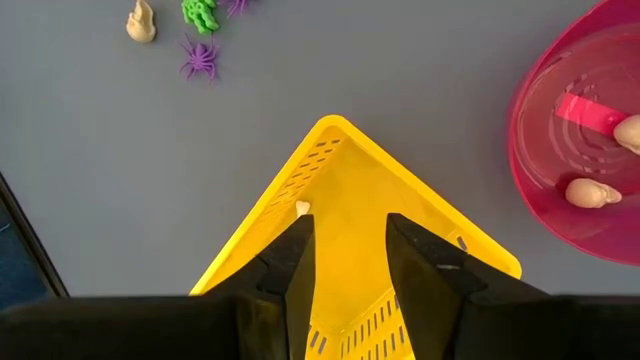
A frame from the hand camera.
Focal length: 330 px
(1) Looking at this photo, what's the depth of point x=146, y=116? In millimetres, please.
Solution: 232 mm
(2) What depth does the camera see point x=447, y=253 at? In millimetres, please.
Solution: 76 mm
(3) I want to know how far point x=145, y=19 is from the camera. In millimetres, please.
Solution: 204 mm
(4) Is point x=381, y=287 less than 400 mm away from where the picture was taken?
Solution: yes
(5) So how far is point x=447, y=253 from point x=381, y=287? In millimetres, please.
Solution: 153 mm
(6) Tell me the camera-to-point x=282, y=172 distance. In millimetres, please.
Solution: 154 mm
